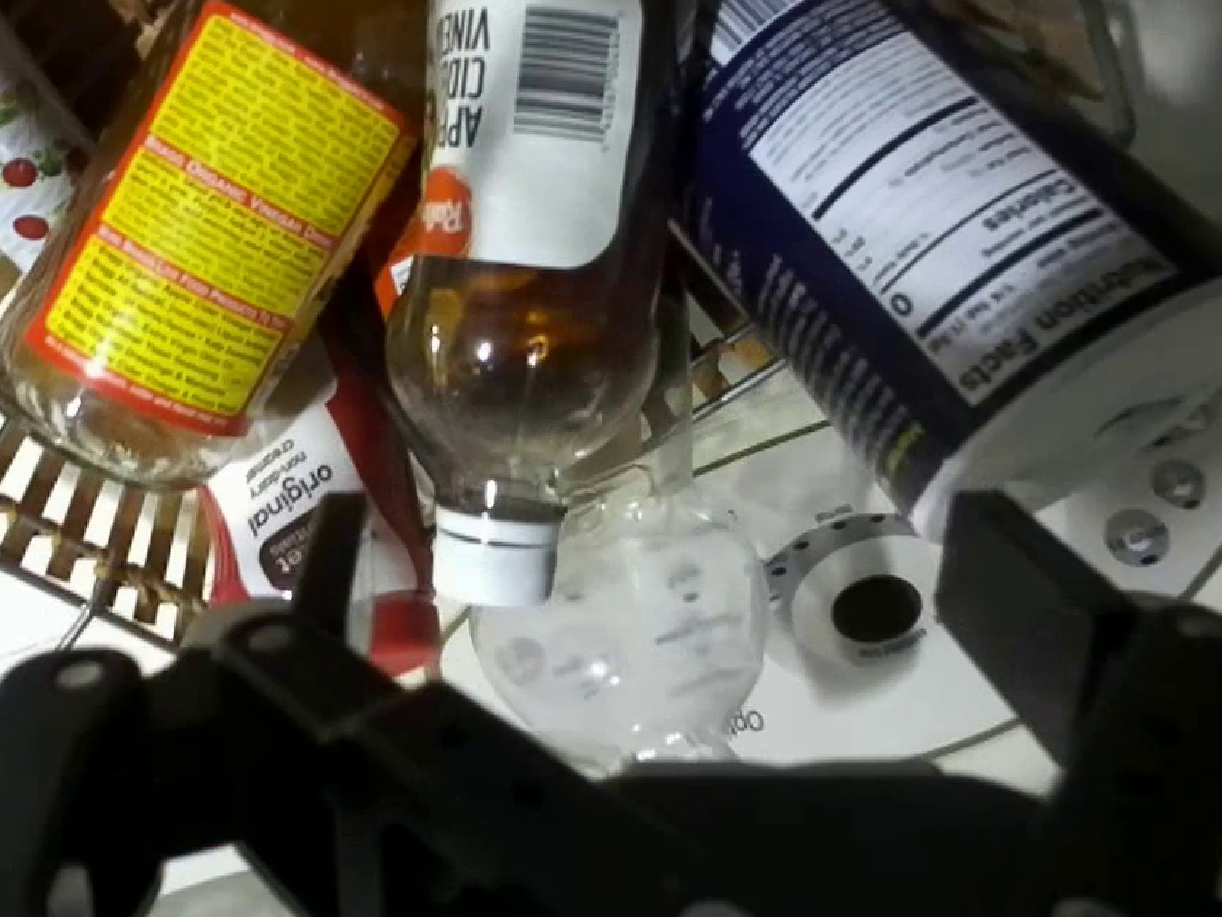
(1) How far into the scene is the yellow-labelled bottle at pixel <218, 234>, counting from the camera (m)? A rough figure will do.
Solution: 0.25 m.
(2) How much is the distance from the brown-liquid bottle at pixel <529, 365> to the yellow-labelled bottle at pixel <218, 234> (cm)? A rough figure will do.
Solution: 8 cm.
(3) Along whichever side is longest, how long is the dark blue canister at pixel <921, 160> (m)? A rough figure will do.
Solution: 0.12 m.
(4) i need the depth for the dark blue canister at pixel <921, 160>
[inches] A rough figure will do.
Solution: 9 in.
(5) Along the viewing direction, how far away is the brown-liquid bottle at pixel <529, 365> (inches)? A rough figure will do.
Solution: 9 in.
